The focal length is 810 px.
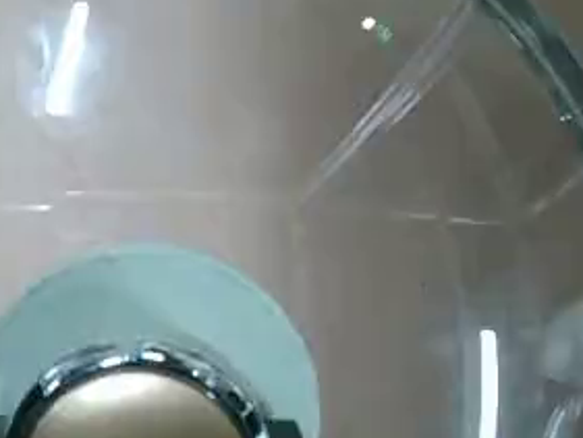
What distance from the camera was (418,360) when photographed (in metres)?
0.403

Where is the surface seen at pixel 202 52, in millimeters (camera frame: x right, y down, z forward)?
(-42, -77, 368)

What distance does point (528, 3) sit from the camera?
8.01 inches

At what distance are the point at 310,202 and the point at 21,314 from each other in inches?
9.93

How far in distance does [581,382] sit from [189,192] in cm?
21.0

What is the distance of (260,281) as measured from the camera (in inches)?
15.88

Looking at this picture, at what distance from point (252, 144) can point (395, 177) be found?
0.071 metres

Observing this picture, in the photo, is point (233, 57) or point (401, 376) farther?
point (401, 376)

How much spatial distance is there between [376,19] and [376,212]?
0.094m

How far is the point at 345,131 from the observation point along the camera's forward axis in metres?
0.393

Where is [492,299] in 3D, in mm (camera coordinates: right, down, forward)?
(87, 35, 368)

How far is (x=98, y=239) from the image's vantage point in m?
0.386

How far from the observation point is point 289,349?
6.82 inches

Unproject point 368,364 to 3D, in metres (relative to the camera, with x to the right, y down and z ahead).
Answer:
(0.037, 0.072, 0.410)

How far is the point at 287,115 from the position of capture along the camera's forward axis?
0.390 m

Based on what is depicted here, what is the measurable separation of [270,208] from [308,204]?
1.9 cm

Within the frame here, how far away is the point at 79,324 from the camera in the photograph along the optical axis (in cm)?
15.8

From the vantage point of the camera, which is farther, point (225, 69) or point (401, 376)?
point (401, 376)

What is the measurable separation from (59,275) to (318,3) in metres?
0.230

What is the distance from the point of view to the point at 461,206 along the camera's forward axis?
382mm
